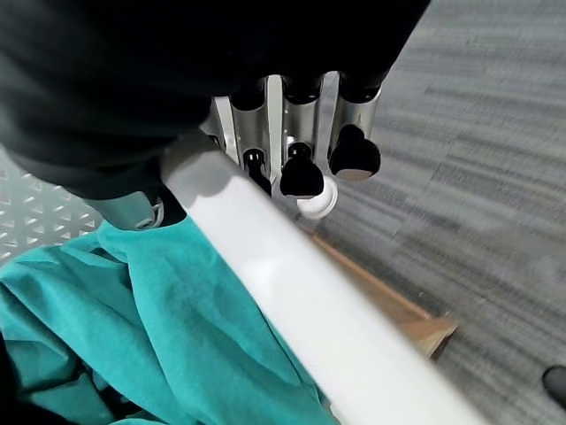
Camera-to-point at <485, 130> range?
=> 26 inches.
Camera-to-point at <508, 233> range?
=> 23 inches.
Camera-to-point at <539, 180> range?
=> 23 inches.
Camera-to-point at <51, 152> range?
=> 2 inches.
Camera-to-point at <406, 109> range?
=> 32 inches.
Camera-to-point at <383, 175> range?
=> 31 inches.
